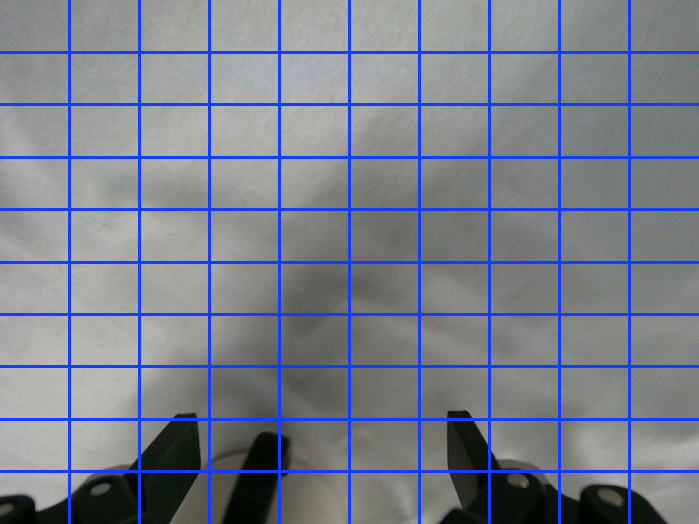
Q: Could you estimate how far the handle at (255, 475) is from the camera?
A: around 20.6 centimetres
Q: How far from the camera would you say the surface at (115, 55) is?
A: around 15.8 centimetres
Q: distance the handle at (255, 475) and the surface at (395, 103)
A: around 18.2 centimetres
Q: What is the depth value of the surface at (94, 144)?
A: around 17.3 centimetres
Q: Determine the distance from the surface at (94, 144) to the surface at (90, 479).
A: around 13.0 centimetres
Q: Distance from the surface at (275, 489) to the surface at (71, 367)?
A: around 12.4 centimetres
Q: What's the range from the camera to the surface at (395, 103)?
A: around 15.3 centimetres
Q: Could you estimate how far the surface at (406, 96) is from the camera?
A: around 15.1 centimetres
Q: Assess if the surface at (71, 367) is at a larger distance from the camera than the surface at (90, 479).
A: yes
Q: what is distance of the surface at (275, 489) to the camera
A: around 20.4 centimetres
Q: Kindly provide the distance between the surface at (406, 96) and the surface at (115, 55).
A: around 11.1 centimetres
